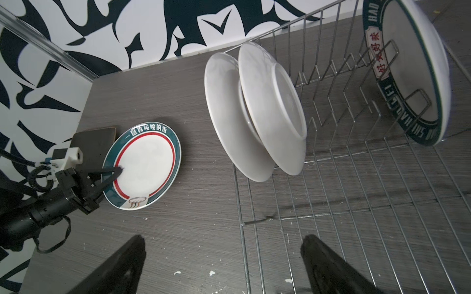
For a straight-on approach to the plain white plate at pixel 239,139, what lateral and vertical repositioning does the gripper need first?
Right: 1.9cm; up: 0.7cm.

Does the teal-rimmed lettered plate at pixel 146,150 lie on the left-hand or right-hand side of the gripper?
Left.

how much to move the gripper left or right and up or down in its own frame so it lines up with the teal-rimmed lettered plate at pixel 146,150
Left: 19.7cm; down: 10.5cm.

